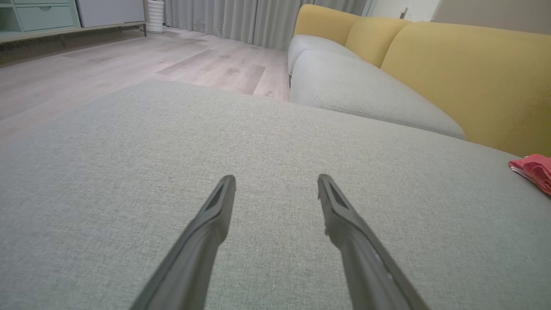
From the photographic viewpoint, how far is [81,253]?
0.152 meters

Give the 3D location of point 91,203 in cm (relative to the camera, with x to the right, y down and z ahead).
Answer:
(-16.4, 3.5, 18.1)

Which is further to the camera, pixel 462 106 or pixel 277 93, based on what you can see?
pixel 277 93

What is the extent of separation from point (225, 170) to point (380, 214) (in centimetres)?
17.6

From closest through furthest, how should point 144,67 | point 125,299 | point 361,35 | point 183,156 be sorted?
point 125,299 → point 183,156 → point 144,67 → point 361,35

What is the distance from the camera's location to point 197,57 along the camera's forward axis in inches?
80.91

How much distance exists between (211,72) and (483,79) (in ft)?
5.652

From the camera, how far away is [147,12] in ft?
7.682

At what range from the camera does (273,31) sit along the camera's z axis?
3253 millimetres

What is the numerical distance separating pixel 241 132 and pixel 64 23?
2.123m

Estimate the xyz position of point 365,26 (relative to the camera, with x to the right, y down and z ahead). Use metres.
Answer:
(0.845, -1.286, 1.924)

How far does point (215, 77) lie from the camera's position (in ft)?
5.486

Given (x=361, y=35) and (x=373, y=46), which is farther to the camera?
(x=361, y=35)

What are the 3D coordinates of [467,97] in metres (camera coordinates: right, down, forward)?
(0.712, -0.248, 0.749)

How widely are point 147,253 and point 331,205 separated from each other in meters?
0.154

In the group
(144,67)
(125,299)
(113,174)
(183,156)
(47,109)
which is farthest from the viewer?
(144,67)

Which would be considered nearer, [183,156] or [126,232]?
[126,232]

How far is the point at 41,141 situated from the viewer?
0.236m

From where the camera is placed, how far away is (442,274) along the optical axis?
0.611ft

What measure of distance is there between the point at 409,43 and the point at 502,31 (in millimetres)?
547

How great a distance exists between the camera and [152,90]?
397 mm

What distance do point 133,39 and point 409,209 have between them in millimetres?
2924

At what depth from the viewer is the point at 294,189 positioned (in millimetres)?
231
